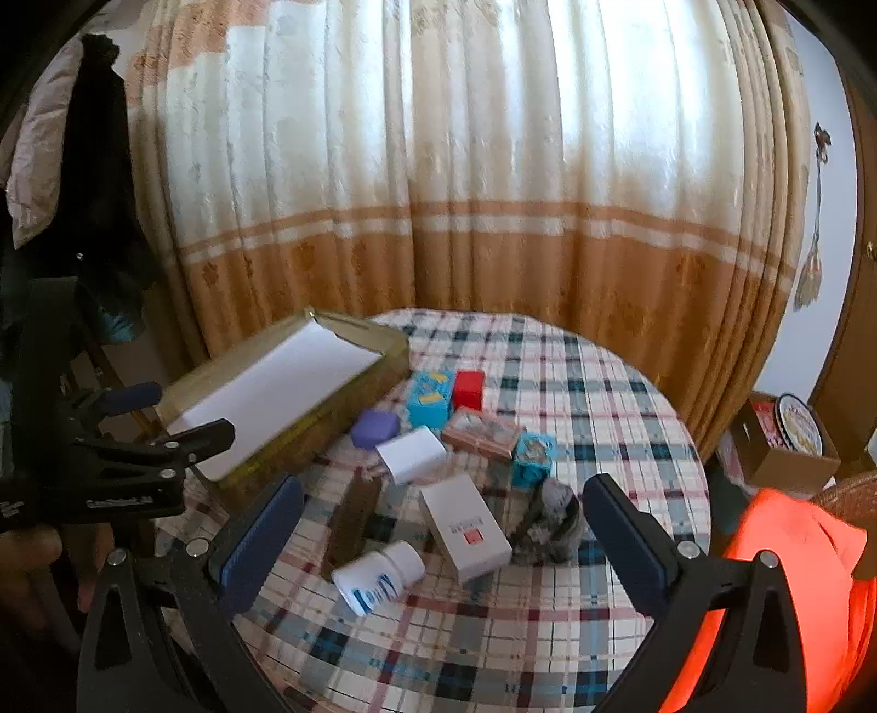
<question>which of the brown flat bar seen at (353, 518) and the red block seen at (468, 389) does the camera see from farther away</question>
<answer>The red block.</answer>
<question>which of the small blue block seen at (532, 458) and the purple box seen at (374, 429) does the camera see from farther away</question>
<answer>The purple box.</answer>
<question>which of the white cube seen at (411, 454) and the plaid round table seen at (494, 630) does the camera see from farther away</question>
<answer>The white cube.</answer>
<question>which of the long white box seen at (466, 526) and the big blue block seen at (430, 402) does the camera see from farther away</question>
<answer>The big blue block.</answer>
